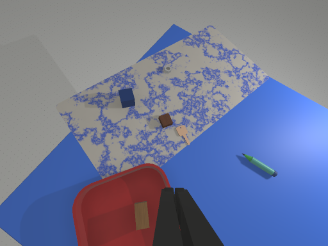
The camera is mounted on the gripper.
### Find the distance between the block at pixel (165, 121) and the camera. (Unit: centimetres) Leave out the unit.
43

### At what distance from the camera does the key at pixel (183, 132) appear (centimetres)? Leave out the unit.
43

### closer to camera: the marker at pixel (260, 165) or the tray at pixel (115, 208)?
tray

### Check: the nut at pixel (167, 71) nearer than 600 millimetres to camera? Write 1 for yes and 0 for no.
1

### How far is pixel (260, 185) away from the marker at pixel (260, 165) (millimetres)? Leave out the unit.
47

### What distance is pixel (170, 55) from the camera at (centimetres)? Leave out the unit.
53

